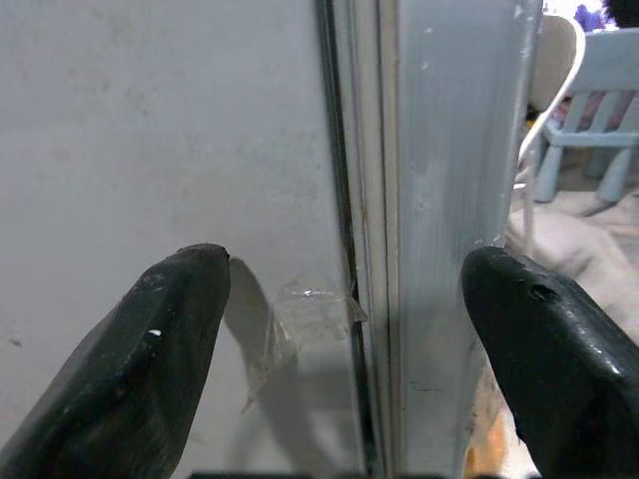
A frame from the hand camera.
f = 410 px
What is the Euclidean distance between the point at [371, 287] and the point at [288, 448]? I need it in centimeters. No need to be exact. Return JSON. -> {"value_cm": 9}
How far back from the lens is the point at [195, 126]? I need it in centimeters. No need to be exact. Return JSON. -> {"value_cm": 10}
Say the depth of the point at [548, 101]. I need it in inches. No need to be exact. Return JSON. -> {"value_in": 32}
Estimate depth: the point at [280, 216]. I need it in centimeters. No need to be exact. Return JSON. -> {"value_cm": 11}
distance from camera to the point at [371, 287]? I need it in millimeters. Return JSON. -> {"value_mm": 118}
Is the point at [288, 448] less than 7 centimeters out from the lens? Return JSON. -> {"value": false}
